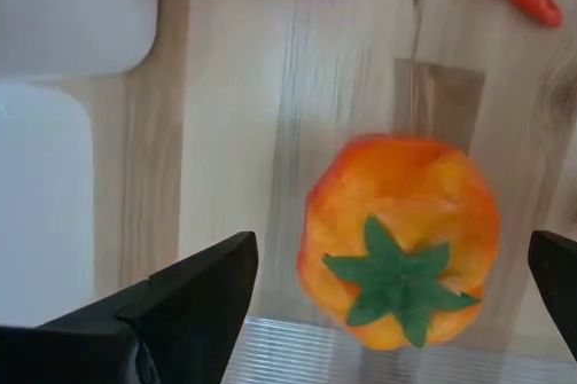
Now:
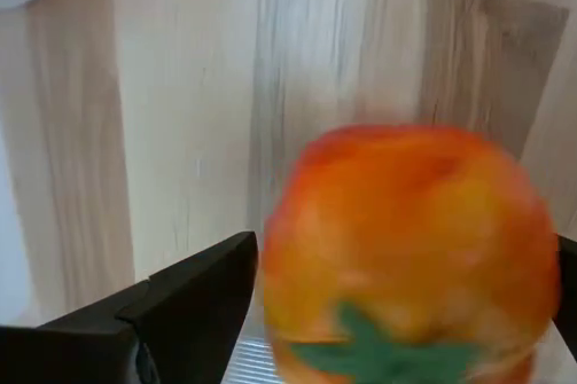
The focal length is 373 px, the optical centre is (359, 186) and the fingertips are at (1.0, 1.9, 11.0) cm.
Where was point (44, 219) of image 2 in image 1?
[112, 226]
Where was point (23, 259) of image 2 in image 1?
[90, 258]
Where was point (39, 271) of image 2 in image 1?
[101, 266]
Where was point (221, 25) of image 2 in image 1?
[258, 84]
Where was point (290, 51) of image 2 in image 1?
[304, 99]
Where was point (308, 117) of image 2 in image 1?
[315, 143]
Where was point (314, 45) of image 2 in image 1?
[321, 95]
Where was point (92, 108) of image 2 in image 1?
[160, 144]
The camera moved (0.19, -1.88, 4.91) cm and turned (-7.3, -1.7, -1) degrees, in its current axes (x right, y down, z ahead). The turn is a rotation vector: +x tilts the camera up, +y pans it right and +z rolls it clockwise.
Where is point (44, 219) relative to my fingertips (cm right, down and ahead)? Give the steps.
In image 1: (112, 226)
Lens distortion: small
Corrected for the turn = (112, 226) rotated by (7.3, 1.7, 1) degrees = (128, 174)
Shift in x = 128 − 44 = 84 px
Pixels from centre = 128 − 359 = -231 px
Depth = (focal length × move right − pixels from centre × move ahead) / shift = (373 × 0.19 − (-231) × 4.91) / 84 = (70.87 − (-1134.21)) / 84 = 1205.08 / 84 = 14.3 cm
Right of the camera ≈ -12.3 cm
Down from the camera ≈ 1.3 cm
Offset = (right, down, depth) − fingertips = (-12.3, 1.3, 14.3) − (1.0, 1.9, 11.0) = (-13.3, -0.6, 3.3) cm
If I closed now, would that point be between the fingertips? no
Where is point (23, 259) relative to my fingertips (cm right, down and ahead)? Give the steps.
In image 1: (90, 258)
Lens distortion: small
Corrected for the turn = (90, 258) rotated by (7.3, 1.7, 1) degrees = (110, 204)
Shift in x = 110 − 23 = 87 px
Pixels from centre = 110 − 359 = -249 px
Depth = (focal length × move right − pixels from centre × move ahead) / shift = (373 × 0.19 − (-249) × 4.91) / 87 = (70.87 − (-1222.59)) / 87 = 1293.46 / 87 = 14.9 cm
Right of the camera ≈ -13.6 cm
Down from the camera ≈ 3.0 cm
Offset = (right, down, depth) − fingertips = (-13.6, 3.0, 14.9) − (1.0, 1.9, 11.0) = (-14.6, 1.1, 3.9) cm
If I closed now, would that point be between the fingertips? no
